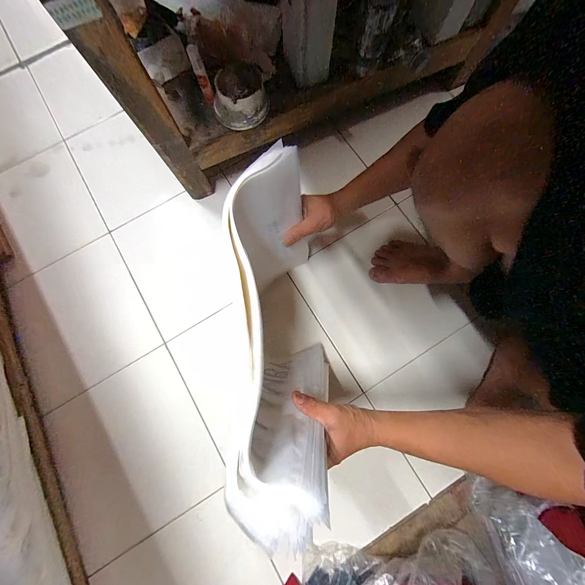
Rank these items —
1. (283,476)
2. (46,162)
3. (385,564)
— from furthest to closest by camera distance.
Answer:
(46,162)
(385,564)
(283,476)

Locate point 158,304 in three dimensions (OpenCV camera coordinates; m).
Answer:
(-0.302, 0.028, 0.553)

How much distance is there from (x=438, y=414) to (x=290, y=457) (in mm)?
193

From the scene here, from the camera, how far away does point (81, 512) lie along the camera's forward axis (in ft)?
1.467

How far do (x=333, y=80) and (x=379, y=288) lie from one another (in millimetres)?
420

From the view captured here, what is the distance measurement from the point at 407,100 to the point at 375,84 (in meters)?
0.146

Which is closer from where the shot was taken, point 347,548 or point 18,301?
point 347,548

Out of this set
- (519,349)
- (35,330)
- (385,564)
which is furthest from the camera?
(35,330)

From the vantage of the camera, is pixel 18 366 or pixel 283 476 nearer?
pixel 283 476

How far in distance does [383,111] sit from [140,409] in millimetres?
893

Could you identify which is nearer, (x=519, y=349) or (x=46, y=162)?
(x=519, y=349)

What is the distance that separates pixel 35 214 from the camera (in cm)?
63.0

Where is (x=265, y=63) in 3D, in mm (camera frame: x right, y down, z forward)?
(-53, -456, 488)

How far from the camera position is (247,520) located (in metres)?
0.200

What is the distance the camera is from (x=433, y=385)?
49.6 centimetres

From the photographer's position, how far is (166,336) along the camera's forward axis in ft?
1.738

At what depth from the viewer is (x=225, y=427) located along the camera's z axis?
50.0 centimetres

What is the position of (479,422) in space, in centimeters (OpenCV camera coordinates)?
(20.9, 14.6, 27.5)

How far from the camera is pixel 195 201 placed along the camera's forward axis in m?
0.582

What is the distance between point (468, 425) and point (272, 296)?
14.73 inches

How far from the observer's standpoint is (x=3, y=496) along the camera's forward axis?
404 mm

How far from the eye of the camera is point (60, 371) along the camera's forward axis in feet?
1.799

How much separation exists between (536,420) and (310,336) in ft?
1.127
